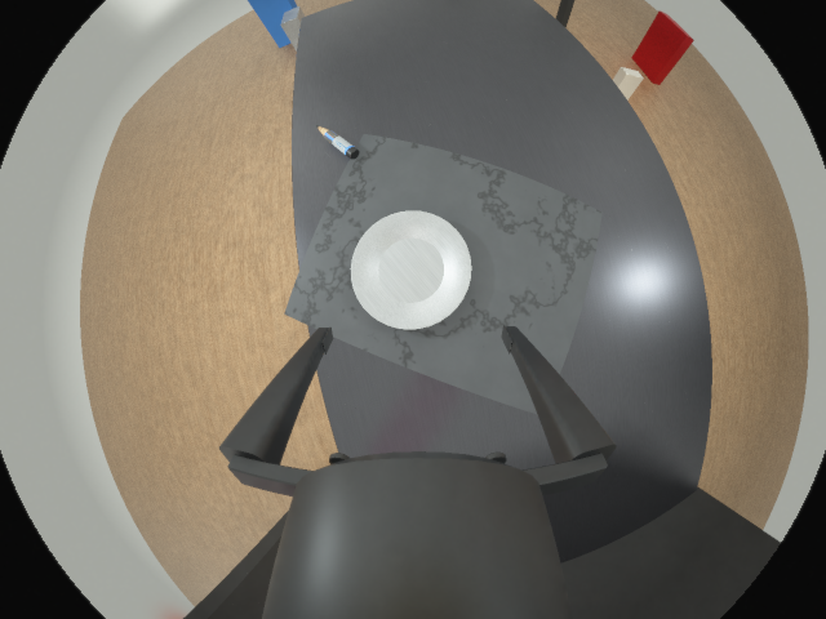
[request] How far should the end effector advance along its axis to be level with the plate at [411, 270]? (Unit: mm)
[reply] About 219 millimetres
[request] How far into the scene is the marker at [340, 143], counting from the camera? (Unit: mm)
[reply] About 363 millimetres
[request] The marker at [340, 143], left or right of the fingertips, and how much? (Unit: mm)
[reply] Left 121 millimetres
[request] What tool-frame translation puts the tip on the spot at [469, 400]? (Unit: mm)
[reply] Right 71 millimetres / down 188 millimetres / forward 130 millimetres
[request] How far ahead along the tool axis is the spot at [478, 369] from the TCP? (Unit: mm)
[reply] About 150 millimetres
